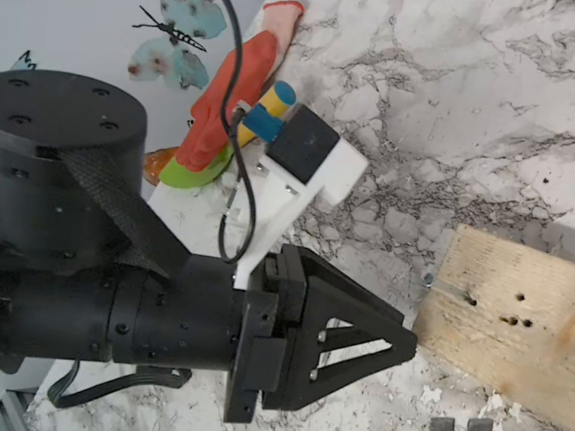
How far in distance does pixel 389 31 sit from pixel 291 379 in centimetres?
36.0

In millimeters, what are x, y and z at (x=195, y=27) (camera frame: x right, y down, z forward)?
(-109, -234, 729)

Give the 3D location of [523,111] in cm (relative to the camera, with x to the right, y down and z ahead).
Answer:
(18.0, -7.7, 34.6)

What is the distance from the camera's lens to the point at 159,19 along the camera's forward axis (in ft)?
2.317

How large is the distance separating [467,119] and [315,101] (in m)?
0.197

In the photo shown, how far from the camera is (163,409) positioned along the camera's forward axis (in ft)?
1.701

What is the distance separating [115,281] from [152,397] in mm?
320

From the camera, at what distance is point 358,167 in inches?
10.19

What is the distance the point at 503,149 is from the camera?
1.136 feet

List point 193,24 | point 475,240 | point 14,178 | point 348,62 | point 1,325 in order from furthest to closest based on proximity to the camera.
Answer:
point 193,24 → point 348,62 → point 475,240 → point 1,325 → point 14,178

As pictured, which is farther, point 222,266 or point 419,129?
point 419,129

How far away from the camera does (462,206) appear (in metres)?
0.355

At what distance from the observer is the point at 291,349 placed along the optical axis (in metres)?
0.261

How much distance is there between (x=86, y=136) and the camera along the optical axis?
0.212 m

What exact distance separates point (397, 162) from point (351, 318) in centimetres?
19.4

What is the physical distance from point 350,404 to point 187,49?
52.4 centimetres

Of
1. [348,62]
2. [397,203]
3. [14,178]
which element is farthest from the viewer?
[348,62]

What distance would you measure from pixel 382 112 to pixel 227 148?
205mm

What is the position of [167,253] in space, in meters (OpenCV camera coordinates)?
(-0.046, 0.015, 0.233)

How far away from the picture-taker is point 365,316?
266 millimetres

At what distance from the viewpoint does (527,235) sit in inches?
12.08

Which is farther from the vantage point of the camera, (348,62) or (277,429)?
(348,62)

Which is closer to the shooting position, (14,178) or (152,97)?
(14,178)
